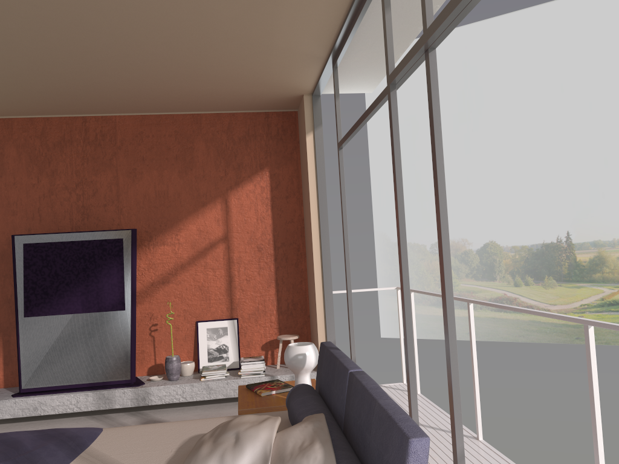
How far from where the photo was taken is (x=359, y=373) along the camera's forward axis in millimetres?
2291

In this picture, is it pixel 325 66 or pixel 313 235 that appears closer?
pixel 325 66

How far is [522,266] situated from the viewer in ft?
67.1

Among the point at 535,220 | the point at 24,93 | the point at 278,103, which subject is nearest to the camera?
the point at 24,93

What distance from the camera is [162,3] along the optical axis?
3.48 m

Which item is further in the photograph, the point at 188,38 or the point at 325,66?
the point at 325,66

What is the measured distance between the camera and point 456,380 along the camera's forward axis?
2.36 metres

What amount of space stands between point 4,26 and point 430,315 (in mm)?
20605

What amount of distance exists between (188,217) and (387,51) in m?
3.61

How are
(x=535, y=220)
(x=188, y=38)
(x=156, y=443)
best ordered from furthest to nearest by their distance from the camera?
1. (x=535, y=220)
2. (x=188, y=38)
3. (x=156, y=443)

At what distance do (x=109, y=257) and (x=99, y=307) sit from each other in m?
0.52

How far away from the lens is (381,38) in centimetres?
426

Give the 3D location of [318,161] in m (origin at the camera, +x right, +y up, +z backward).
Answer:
(0.10, 0.74, -5.58)

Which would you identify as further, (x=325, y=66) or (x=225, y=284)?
(x=225, y=284)

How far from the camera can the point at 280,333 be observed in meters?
6.04

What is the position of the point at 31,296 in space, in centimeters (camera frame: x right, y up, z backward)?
(-275, -64, -531)

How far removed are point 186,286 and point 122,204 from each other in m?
1.14

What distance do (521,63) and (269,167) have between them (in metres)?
17.7

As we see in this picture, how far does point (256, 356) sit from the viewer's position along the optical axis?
5.74m

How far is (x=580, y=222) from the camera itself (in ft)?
63.7

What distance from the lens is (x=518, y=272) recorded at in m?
20.5

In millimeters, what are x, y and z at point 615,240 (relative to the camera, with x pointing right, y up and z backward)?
(10747, -308, -18817)

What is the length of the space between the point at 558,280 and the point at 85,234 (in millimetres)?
18444
